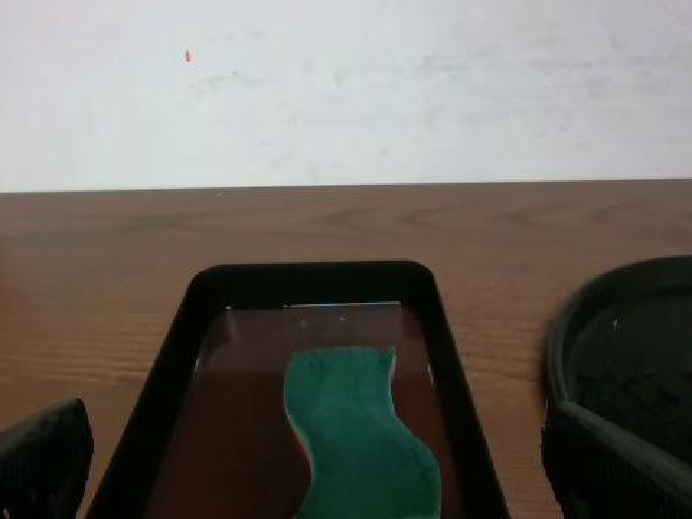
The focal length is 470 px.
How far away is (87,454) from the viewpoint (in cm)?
9.5

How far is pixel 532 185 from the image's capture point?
1.979 ft

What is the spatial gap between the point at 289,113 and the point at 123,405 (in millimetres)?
388

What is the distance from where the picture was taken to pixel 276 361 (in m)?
0.339

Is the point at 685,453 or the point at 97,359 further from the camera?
the point at 97,359

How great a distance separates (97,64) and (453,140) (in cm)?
43.7

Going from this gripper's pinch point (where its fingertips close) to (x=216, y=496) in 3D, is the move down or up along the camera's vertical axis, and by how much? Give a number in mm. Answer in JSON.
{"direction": "down", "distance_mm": 96}

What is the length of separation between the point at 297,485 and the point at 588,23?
1.775ft

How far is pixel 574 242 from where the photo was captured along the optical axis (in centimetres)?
47.9

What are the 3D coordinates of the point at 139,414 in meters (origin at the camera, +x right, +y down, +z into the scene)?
(-0.117, 0.087, 0.256)

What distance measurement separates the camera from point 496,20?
513 millimetres

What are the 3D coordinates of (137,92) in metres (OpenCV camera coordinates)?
(-0.253, -0.202, 0.552)

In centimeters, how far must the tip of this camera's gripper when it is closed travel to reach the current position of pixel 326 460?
15.9

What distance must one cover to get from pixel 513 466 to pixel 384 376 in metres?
0.087

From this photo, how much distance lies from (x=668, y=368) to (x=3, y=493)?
375mm

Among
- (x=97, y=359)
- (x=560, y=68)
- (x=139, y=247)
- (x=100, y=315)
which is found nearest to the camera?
(x=97, y=359)

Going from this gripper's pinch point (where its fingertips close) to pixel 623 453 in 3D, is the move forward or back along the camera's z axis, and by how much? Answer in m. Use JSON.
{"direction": "back", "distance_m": 0.019}

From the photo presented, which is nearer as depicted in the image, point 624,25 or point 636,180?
point 624,25

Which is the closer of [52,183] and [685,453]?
[685,453]

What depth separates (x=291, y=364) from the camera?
0.971 ft

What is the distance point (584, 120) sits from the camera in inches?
22.47

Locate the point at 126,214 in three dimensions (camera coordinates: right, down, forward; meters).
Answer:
(-0.273, -0.056, 0.564)

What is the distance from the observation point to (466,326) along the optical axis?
0.373m

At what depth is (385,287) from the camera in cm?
38.4

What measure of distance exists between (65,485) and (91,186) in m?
0.627

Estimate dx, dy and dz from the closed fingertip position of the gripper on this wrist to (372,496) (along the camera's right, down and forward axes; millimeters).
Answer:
(19, 78, 126)

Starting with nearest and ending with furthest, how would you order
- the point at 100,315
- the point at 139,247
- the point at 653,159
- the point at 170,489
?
1. the point at 170,489
2. the point at 100,315
3. the point at 139,247
4. the point at 653,159
